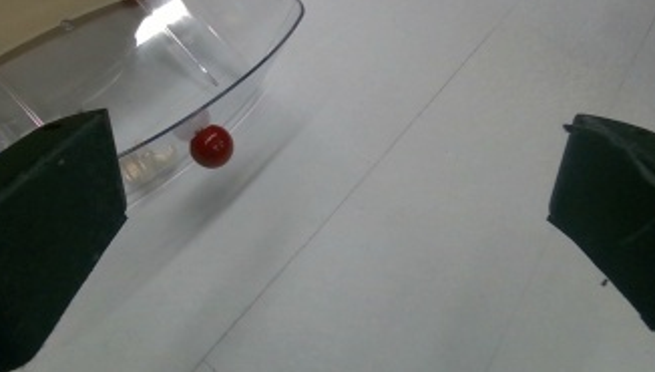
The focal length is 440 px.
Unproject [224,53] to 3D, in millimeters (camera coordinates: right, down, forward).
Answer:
(-57, -73, 234)

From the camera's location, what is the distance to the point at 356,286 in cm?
19.1

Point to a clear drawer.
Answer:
(213,57)

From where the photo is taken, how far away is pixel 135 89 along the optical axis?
20.9 centimetres

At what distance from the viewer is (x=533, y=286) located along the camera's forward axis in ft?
0.698

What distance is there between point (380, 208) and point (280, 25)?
0.415ft

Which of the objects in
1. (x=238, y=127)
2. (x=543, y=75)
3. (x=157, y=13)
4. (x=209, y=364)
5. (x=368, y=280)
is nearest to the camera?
(x=209, y=364)

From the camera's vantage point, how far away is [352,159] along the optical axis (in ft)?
0.729

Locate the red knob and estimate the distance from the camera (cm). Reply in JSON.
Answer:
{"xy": [213, 145], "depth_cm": 16.8}

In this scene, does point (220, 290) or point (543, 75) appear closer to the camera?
point (220, 290)

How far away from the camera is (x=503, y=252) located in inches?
8.58

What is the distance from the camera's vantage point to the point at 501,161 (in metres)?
0.245

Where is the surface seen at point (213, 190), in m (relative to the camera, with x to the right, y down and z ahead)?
(-0.051, 0.002, 0.195)

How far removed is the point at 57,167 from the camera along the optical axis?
66 millimetres

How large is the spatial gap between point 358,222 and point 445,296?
50 mm

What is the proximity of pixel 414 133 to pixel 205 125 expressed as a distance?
4.77 inches

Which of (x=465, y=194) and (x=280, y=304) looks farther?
(x=465, y=194)

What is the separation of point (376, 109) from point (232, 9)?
0.342 ft

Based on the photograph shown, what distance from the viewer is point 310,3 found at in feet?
0.888
